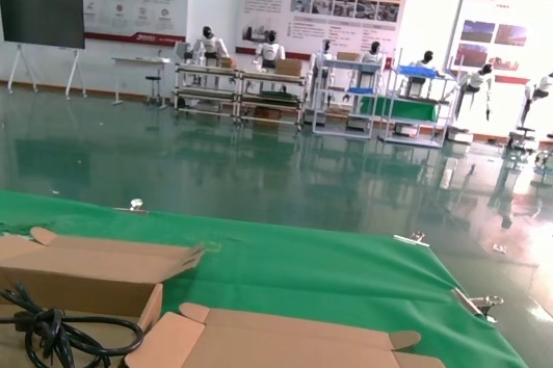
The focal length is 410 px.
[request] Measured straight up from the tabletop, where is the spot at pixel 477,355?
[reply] 0 millimetres
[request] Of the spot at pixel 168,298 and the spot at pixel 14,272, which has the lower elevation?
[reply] the spot at pixel 168,298
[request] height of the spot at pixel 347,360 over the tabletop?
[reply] 19 millimetres
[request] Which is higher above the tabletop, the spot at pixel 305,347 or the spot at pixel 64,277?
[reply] the spot at pixel 64,277
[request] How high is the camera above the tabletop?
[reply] 308 millimetres
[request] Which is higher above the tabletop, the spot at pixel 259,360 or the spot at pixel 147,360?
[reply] the spot at pixel 147,360
